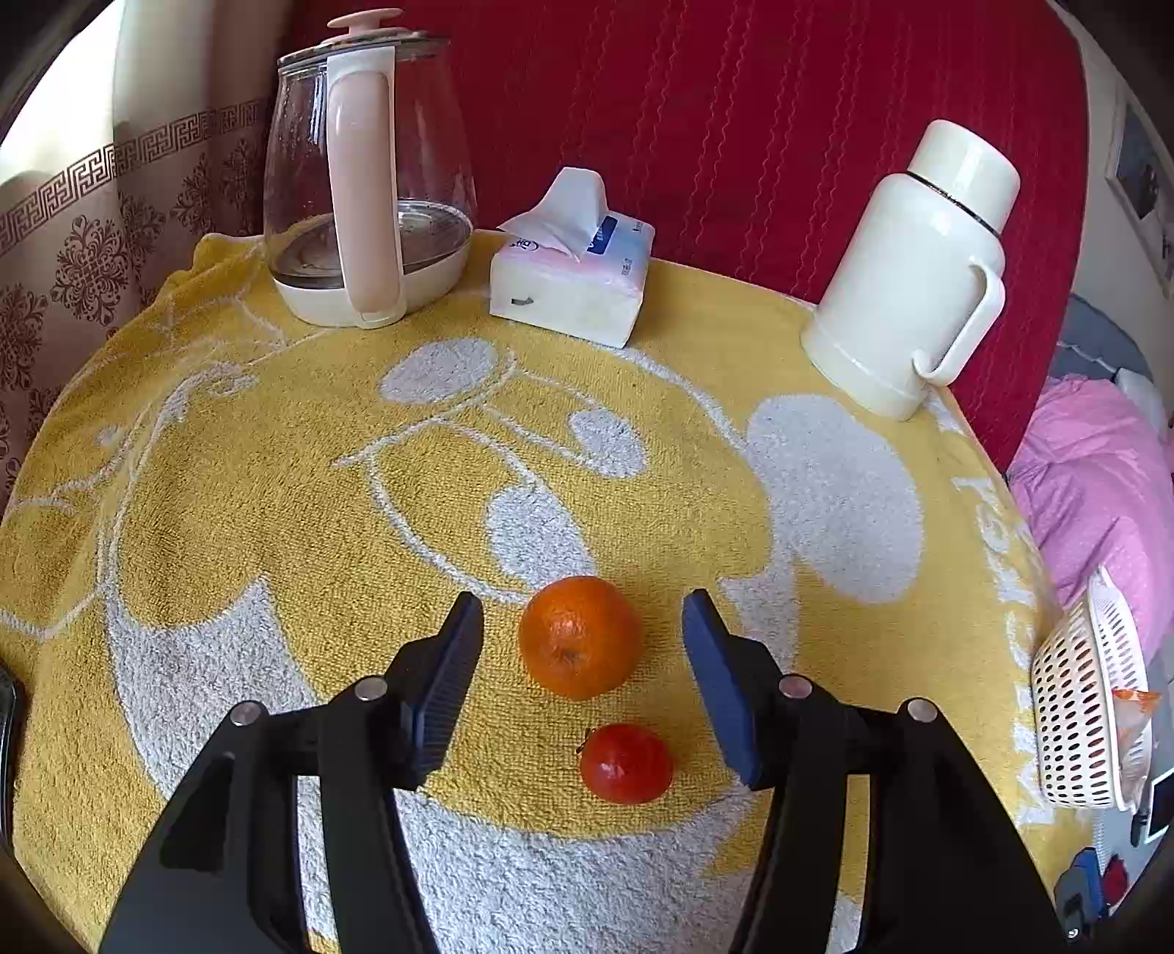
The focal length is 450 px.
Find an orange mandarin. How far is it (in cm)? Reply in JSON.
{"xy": [580, 636], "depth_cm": 12.5}
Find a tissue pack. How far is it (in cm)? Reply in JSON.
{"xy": [574, 271], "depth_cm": 24.3}
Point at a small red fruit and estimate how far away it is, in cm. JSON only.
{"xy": [626, 761], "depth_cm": 11.3}
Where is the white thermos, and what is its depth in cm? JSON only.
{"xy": [919, 271], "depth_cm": 22.1}
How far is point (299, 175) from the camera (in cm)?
17.5
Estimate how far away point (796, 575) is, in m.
0.19
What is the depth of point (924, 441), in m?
0.29
